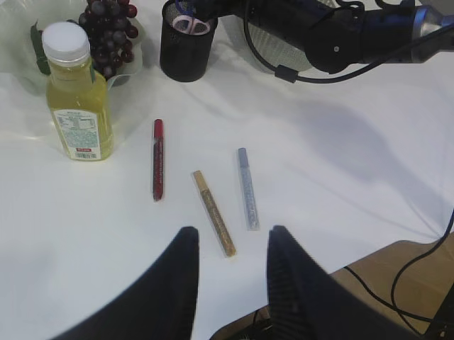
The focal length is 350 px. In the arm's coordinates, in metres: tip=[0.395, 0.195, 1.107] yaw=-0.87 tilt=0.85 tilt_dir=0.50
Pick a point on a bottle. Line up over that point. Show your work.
Bottle: at (78, 103)
Spot straight below the gripper: (163, 308)
Error right in the image: about -0.116 m
Error up in the image: about 0.192 m
Image right, in the arm's axes = (cos(yaw), sin(yaw)) = (cos(-0.87), sin(-0.87)) = (0.645, -0.764)
Image up, in the arm's axes = (-sin(yaw), cos(yaw)) = (0.764, 0.645)
Move = error right * image right + error up * image up = -0.116 * (0.645, -0.764) + 0.192 * (0.764, 0.645) = (0.072, 0.212) m
Goal = tip + move = (0.395, 0.195) + (0.072, 0.212) = (0.467, 0.407) m
Distance to move = sqrt(0.072^2 + 0.212^2) = 0.224 m
Already lined up (within 0.02 m)? 0.224 >= 0.02, so no
